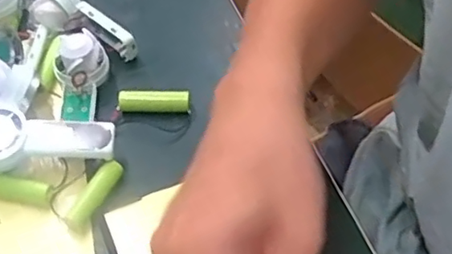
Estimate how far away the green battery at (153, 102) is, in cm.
41.8
